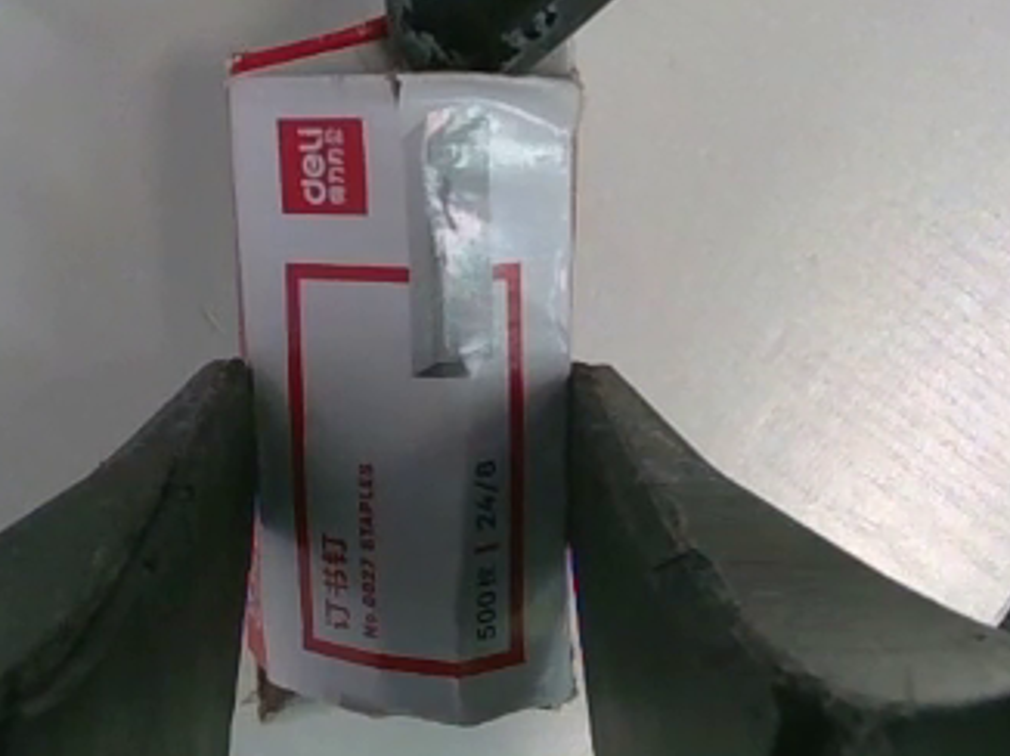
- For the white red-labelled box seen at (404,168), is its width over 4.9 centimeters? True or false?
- false
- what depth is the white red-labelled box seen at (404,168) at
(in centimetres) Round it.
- The white red-labelled box seen at (404,168) has a depth from the camera of 13 centimeters.
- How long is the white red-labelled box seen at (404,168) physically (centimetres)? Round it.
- The overall length of the white red-labelled box seen at (404,168) works out to 7 centimeters.
